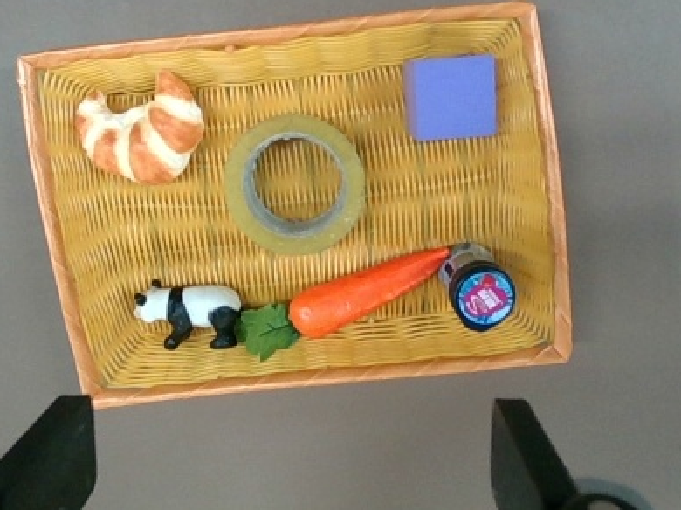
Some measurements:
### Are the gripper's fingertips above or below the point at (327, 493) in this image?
In the image, the gripper's fingertips are above the point at (327, 493).

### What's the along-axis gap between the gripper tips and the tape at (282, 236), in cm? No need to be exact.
37 cm forward.

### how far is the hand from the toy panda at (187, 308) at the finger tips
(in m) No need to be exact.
0.41 m, roughly.

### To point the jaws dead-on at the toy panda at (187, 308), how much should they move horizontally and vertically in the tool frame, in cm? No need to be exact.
The sideways and vertical offset from the gripper's axis to the toy panda at (187, 308) is 11 cm to the left and 8 cm down.

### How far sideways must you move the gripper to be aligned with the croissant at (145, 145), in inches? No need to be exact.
Estimate: 5 in to the left.

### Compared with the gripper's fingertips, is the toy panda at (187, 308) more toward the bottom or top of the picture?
The toy panda at (187, 308) is nearer the top of the picture than the gripper's fingertips.

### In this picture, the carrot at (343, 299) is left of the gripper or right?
Going by the photo, right.

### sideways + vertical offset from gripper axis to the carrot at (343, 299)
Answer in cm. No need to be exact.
The alignment correction needed for the carrot at (343, 299) in gripper coordinates is 2 cm to the right and 7 cm down.

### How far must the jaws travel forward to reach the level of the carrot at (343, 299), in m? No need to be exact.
Approximately 0.39 m.

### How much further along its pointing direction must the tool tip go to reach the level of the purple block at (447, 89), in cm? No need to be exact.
The purple block at (447, 89) is 35 cm ahead.

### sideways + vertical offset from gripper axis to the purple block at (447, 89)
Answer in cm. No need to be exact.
You'd move 9 cm to the right and 10 cm up.

